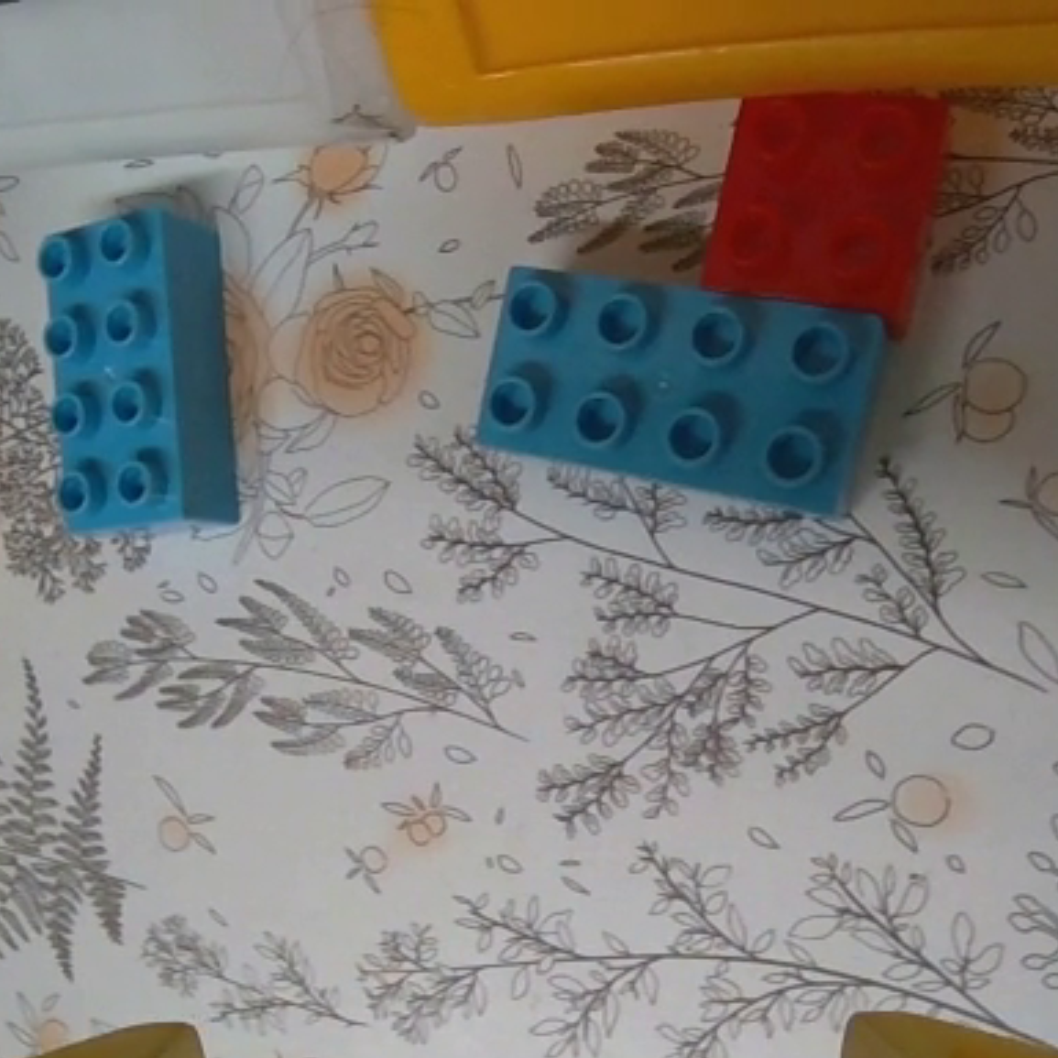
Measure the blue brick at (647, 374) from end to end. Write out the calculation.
Physical size ~ 6.4 cm
Edges: (494, 343), (866, 419)
Apparent size = sqrt((866 - 494)**2 + (419 - 343)**2) = 380 px
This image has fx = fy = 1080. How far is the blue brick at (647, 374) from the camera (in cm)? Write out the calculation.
Depth = focal length * physical size / apparent size = 1080 * 6.4 / 380 = 18.2 cm
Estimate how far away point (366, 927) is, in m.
0.226
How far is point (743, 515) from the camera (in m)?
0.191
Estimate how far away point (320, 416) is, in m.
0.223
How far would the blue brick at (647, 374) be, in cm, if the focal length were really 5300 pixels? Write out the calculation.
Depth = focal length * physical size / apparent size = 5300 * 6.4 / 380 = 89.3 cm
